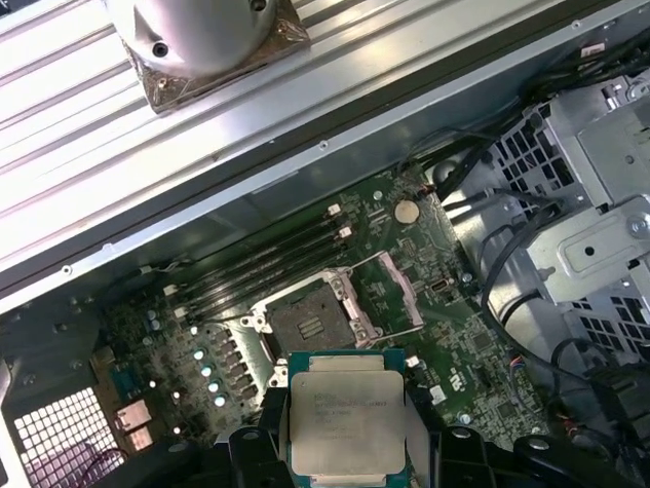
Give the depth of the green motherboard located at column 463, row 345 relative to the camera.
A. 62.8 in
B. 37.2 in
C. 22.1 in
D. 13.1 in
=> D
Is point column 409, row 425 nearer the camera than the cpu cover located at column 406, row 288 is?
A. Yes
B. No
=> A
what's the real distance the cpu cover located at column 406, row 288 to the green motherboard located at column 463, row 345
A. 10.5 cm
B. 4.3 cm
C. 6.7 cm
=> C
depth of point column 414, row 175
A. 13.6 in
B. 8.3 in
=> A
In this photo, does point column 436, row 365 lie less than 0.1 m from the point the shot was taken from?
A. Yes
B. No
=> B
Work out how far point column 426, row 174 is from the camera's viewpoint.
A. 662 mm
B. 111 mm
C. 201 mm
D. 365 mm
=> D
